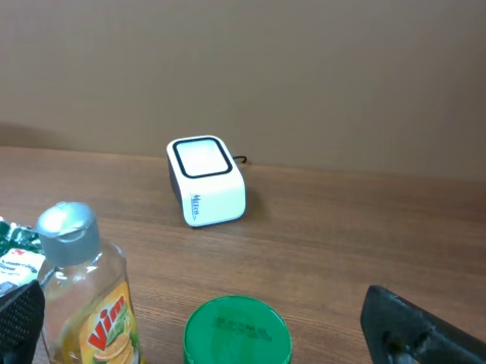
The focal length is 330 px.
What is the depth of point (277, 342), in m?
0.197
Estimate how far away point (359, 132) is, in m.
0.564
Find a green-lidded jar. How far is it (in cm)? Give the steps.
Pixel: (232, 328)
Edges: (184, 329), (288, 329)
Span in the image = 288 - 184 = 104 px
True span: about 6.4 cm
Depth = focal length * true span / span in the image = 330 * 6.4 / 104 = 20.3 cm
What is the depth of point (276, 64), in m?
0.550
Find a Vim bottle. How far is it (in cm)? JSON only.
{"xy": [89, 294], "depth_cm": 18.7}
